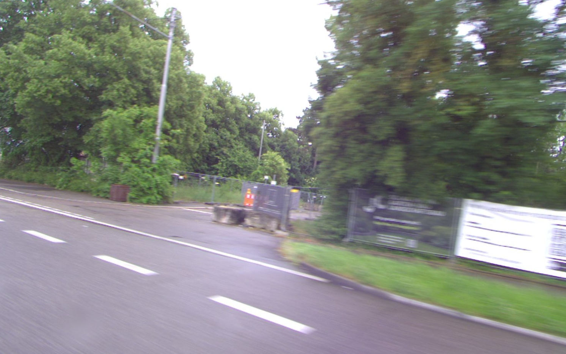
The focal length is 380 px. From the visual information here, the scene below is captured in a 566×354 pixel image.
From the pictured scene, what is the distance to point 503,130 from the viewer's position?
9430 mm

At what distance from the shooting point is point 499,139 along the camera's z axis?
9.47 meters

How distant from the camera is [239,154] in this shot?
48.4 meters

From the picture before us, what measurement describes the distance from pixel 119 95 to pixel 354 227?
16.9 m

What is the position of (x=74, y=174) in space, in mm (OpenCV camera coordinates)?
(-12825, -91, 23881)

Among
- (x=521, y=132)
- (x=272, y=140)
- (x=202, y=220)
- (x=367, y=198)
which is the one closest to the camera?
(x=521, y=132)

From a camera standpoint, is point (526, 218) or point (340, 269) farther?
point (526, 218)

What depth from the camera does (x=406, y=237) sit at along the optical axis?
11979 millimetres

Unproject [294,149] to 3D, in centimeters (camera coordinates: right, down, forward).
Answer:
(186, -396, 5835)

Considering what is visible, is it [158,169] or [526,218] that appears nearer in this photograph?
[526,218]

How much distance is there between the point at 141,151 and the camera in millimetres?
21543

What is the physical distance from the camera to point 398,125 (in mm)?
12356

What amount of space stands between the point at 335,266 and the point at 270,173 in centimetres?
3853

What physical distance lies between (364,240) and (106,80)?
18.7 m

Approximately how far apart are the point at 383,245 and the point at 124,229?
816 cm

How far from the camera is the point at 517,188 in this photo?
10.4 m

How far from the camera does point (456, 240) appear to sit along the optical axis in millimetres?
11301

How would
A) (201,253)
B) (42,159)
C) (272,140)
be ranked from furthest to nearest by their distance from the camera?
(272,140), (42,159), (201,253)

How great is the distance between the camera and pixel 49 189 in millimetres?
23039

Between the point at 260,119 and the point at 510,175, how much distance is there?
1949 inches

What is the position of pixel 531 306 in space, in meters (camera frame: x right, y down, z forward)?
(4.35, 2.17, 6.23)

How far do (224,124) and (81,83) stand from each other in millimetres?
30051

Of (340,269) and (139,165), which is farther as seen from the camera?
(139,165)
